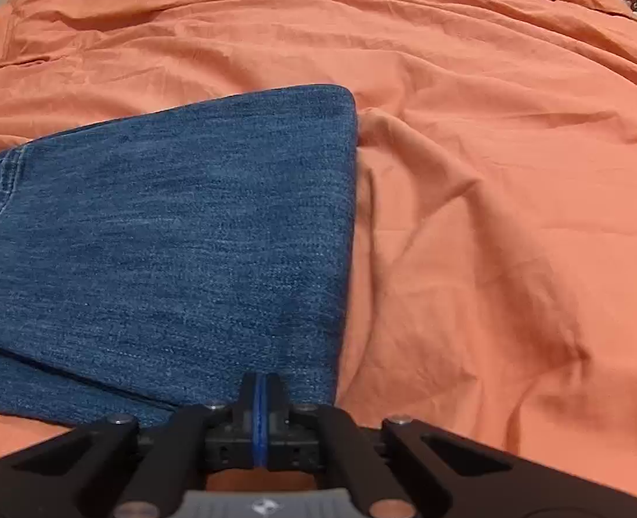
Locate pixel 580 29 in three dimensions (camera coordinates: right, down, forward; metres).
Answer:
(0.299, -0.255, 0.364)

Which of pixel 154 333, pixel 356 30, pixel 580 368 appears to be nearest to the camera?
pixel 580 368

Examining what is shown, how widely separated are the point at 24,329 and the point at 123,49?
1.772ft

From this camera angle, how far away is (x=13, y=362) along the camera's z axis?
15.6 cm

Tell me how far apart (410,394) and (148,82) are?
0.40 metres

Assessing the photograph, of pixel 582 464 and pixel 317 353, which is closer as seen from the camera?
pixel 582 464

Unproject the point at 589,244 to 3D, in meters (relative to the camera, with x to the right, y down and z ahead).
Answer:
(0.121, -0.008, 0.164)

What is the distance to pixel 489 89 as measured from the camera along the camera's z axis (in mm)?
278

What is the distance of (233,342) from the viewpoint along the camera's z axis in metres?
0.15

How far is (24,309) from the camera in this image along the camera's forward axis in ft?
0.57

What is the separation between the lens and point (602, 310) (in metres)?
0.14

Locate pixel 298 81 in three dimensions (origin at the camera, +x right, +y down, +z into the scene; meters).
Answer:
(-0.013, -0.140, 0.320)

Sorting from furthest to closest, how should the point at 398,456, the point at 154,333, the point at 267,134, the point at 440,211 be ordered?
1. the point at 267,134
2. the point at 440,211
3. the point at 154,333
4. the point at 398,456

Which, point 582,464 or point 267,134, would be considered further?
point 267,134

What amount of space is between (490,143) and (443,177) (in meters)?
0.06

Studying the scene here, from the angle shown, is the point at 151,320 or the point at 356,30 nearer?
the point at 151,320

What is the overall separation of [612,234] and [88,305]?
0.24 meters

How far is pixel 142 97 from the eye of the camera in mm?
356

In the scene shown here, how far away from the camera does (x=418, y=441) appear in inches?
3.11

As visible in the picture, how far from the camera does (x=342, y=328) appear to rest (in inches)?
6.10

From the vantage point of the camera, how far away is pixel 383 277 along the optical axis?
165 millimetres

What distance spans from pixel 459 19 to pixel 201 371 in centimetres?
45.9

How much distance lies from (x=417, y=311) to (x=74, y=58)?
71.2cm
